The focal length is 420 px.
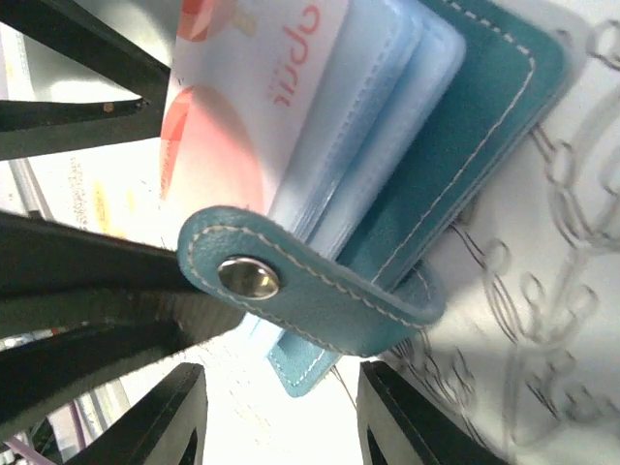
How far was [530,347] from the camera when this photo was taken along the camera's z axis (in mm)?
71

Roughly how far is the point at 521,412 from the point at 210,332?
0.059m

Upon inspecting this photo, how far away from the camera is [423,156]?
0.237 feet

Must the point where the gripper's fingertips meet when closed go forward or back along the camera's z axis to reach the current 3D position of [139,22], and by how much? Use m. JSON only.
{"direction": "forward", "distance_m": 0.054}

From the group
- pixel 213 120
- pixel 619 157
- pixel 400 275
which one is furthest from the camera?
pixel 213 120

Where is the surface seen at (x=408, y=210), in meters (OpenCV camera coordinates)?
(0.017, -0.004, 0.076)

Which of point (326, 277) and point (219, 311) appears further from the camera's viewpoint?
point (219, 311)

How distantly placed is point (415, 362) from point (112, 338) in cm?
6.1

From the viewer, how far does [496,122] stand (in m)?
0.064

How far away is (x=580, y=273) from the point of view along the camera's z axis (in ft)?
0.208

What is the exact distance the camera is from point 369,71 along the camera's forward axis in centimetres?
6.6

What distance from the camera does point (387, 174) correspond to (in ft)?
0.238

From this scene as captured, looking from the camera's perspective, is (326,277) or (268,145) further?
(268,145)

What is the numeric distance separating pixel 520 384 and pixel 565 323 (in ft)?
0.046

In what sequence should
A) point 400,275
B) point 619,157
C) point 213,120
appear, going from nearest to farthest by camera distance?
point 619,157 → point 400,275 → point 213,120

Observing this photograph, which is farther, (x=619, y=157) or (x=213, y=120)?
(x=213, y=120)

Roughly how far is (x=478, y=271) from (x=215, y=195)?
0.065 m

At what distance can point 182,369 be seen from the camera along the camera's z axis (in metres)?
0.084

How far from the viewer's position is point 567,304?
66 mm

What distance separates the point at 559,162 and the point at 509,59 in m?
0.017

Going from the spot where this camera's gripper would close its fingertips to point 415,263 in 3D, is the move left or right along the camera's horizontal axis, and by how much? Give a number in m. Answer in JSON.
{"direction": "right", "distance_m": 0.025}

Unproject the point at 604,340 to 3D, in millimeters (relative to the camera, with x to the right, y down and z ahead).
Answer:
(43, 16, 63)

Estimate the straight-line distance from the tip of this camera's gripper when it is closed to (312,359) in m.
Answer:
0.016

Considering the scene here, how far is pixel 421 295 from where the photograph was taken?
0.254 feet

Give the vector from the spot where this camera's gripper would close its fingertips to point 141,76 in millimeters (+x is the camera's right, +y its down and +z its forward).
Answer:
(-42, -78, 18)

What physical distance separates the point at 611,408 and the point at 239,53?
0.092 m

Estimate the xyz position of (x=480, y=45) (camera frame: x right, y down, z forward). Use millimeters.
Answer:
(25, -28, 64)
